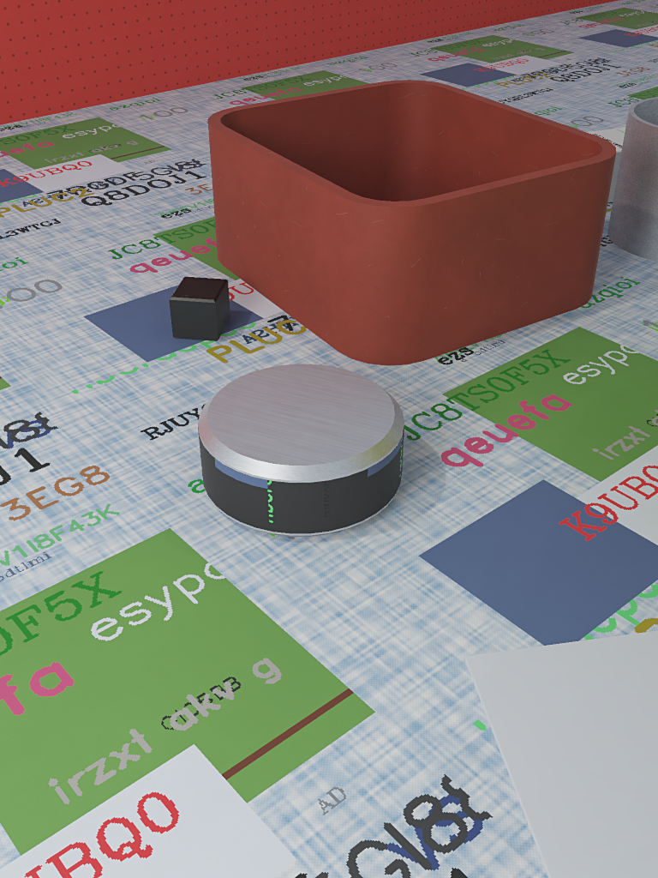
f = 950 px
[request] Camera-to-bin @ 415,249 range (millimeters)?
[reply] 458 mm
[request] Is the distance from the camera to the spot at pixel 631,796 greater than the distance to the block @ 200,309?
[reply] No
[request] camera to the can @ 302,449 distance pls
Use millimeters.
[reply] 368 mm
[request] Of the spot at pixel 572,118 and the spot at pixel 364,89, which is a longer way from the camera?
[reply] The spot at pixel 572,118
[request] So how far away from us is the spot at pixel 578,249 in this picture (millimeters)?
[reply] 521 mm
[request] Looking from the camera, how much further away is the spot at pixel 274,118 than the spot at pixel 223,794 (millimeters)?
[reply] 311 mm
